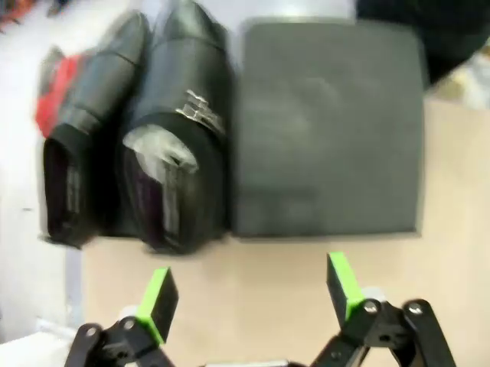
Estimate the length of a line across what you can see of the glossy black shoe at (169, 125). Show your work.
Actual size ≈ 8.4 cm
Opposite edges: (127, 123), (226, 128)
Size in the image = √((226 - 127)² + (128 - 123)²) = 99 px
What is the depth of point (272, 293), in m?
0.34
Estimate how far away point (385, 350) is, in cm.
31.3
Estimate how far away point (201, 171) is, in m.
0.21
